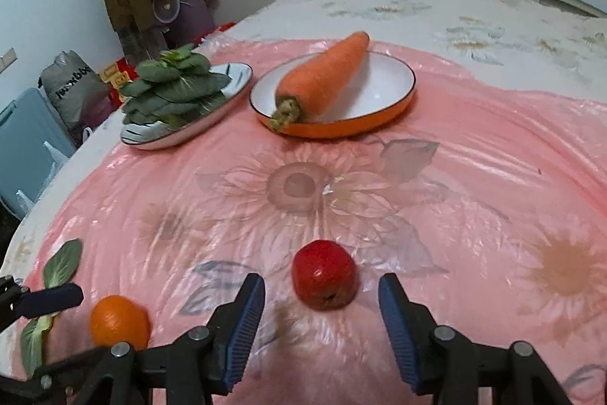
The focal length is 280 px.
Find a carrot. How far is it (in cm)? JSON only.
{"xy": [312, 85], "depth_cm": 21.8}
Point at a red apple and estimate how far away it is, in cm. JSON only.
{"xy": [325, 280], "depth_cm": 12.9}
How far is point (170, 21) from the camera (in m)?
1.286
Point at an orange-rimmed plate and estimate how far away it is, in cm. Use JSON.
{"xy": [380, 91], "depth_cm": 25.4}
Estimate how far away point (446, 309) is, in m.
0.129
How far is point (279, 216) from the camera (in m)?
0.184
